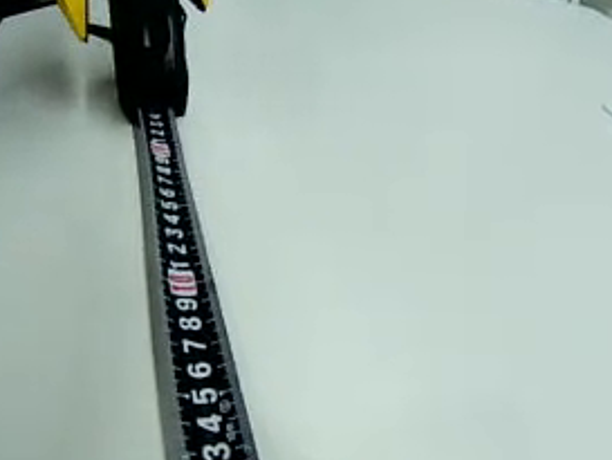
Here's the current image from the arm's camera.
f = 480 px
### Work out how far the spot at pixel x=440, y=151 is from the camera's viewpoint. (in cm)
It's roughly 28 centimetres from the lens.

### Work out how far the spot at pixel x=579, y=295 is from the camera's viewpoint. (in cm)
It's roughly 20 centimetres from the lens.

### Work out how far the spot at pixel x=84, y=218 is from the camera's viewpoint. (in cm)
It's roughly 21 centimetres from the lens.

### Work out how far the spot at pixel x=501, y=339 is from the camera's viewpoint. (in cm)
It's roughly 18 centimetres from the lens.

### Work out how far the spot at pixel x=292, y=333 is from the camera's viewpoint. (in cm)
It's roughly 18 centimetres from the lens.

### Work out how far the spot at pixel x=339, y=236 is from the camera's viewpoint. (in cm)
It's roughly 22 centimetres from the lens.

